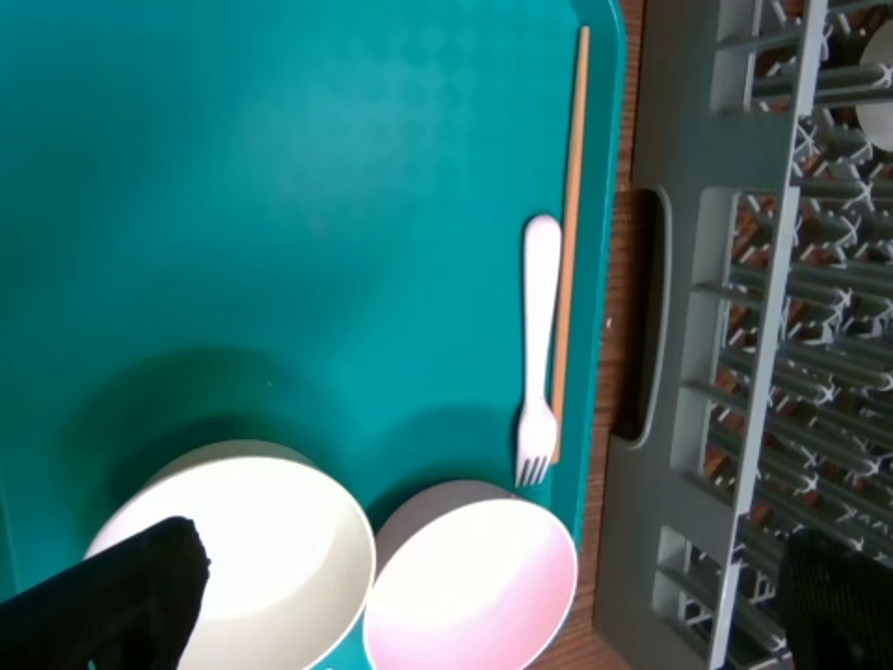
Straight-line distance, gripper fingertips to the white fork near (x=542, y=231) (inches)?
The gap is 9.5 in.
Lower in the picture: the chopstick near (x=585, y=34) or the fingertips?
In the picture, the fingertips appear lower than the chopstick near (x=585, y=34).
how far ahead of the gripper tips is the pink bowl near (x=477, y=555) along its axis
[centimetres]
19.5 cm more.
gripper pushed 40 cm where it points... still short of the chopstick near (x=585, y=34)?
Nope.
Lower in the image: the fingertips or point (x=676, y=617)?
In the image, point (x=676, y=617) appears lower than the fingertips.
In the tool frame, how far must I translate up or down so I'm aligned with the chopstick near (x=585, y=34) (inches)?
Go 3.0 in up.
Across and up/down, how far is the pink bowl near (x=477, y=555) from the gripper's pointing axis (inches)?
Go 0.4 in left and 8.0 in down.
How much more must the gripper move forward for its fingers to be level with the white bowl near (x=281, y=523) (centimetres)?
I'd say 15.9 cm.
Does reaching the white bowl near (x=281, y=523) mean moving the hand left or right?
Left, I think.
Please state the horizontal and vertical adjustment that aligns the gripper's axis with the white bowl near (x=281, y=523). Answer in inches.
It's 4.2 in left and 5.7 in down.
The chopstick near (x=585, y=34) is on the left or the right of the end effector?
Looks like right.
